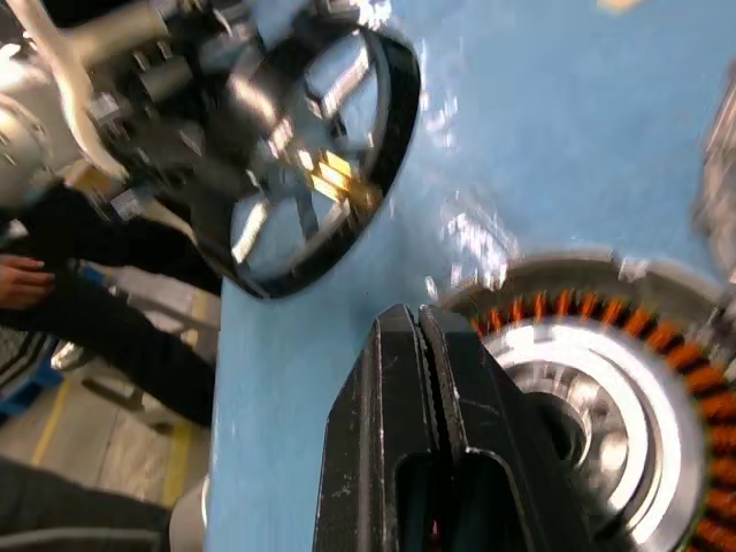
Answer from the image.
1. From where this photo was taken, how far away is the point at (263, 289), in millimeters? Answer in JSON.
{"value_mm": 124}
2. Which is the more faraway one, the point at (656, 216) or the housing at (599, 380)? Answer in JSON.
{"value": "point at (656, 216)"}
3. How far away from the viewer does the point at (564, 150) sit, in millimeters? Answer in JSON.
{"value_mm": 177}
